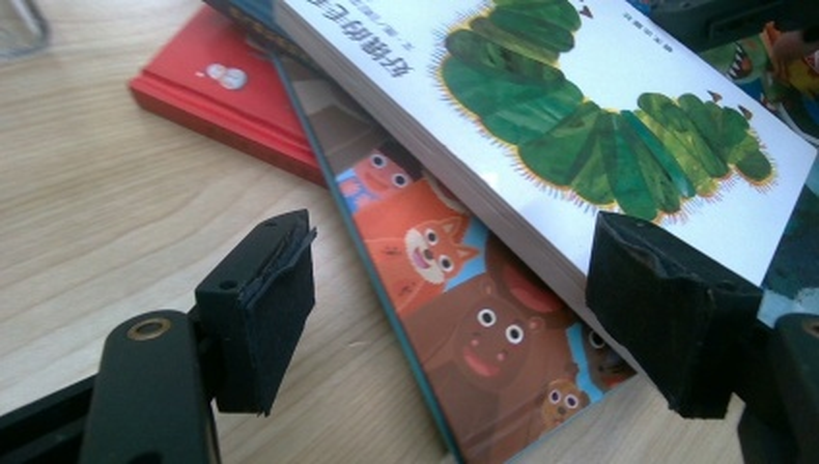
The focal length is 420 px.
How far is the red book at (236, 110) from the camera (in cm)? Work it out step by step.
Actual span ≈ 6.9 cm
Edges: (168, 45), (307, 179)
Apparent span = √((307 − 168)² + (179 − 45)²) = 193 px
Depth = focal length × actual span ÷ apparent span = 420 × 6.9 ÷ 193 = 15.0 cm
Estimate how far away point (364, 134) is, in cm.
14.3
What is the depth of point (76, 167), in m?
0.14
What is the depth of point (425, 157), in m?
0.13
